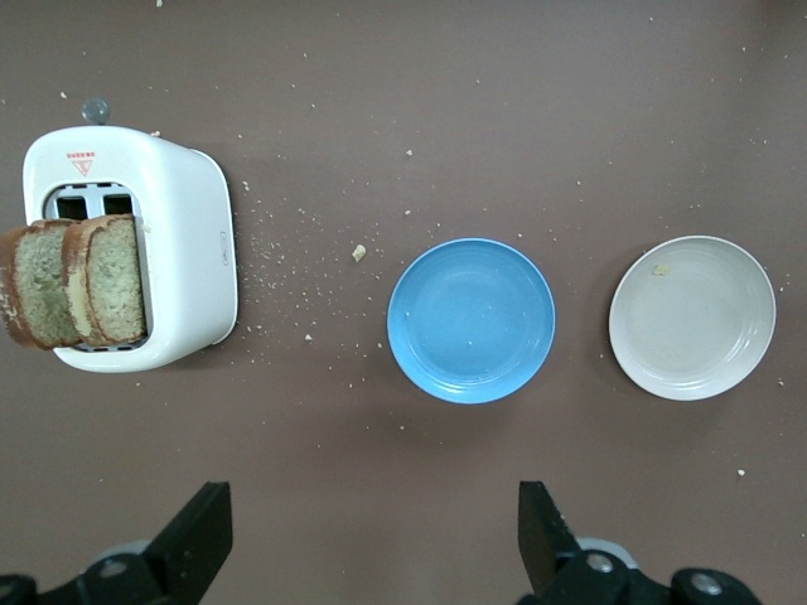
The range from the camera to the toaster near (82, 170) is 419 millimeters.
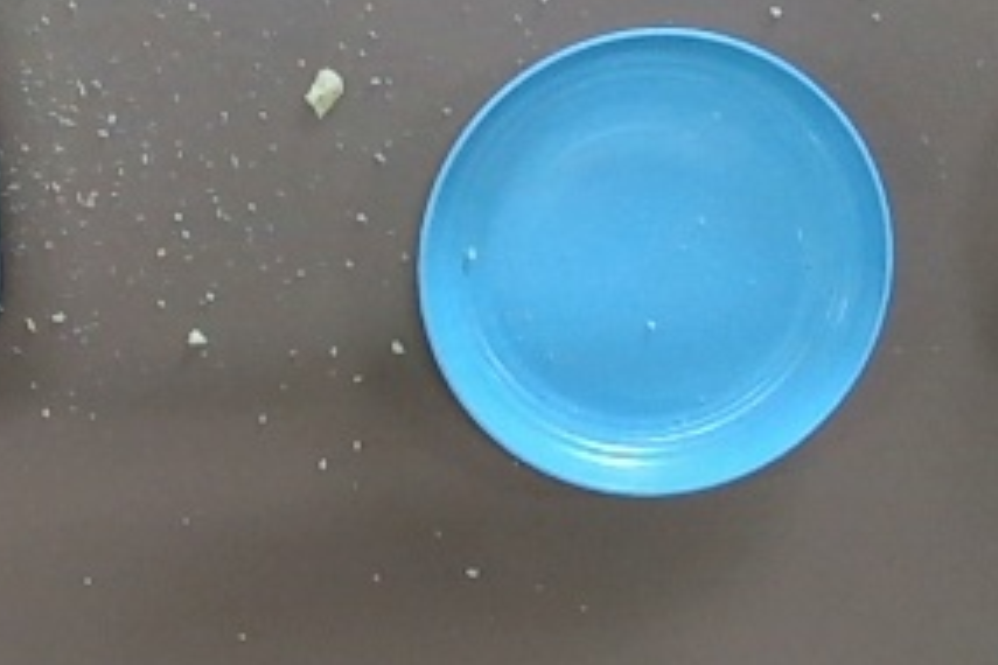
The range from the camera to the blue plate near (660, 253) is 580 millimeters.
